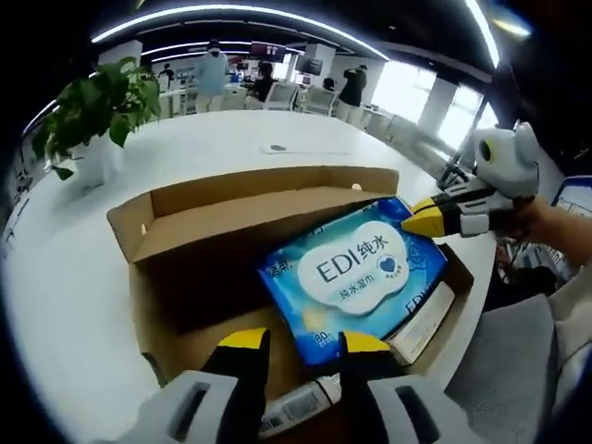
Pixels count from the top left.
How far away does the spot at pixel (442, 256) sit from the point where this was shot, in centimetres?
Roughly 17.2 centimetres from the viewpoint.
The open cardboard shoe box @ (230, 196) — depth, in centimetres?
About 26.2 centimetres.
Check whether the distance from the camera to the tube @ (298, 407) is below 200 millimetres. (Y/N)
Y
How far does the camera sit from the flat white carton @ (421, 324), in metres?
Roughly 0.140 metres.
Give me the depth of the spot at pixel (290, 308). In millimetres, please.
Roughly 142 millimetres.
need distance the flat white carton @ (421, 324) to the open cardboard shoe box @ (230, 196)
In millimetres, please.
Roughly 280 millimetres in a straight line.
